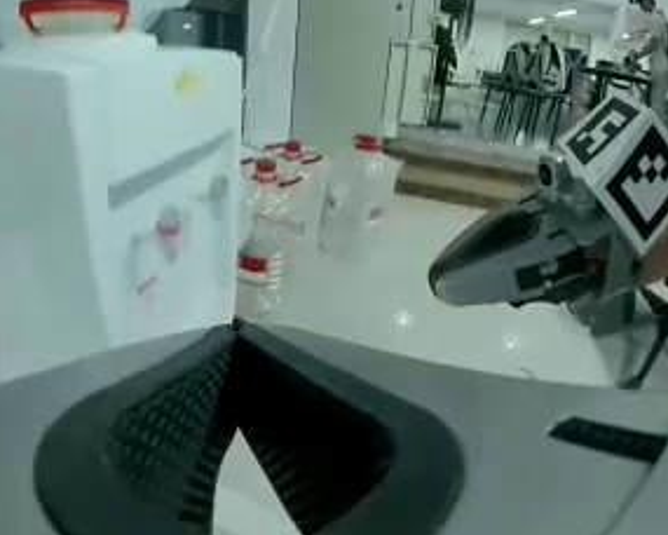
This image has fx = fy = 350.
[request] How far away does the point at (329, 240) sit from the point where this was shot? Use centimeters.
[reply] Roughly 159.3cm
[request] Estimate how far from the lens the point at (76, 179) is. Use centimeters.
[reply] Roughly 21.3cm
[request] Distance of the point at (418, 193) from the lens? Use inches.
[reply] Roughly 91.0in
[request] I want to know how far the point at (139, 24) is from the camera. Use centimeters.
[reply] Roughly 28.5cm
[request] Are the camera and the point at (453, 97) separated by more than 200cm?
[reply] Yes
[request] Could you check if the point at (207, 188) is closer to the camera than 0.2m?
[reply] No
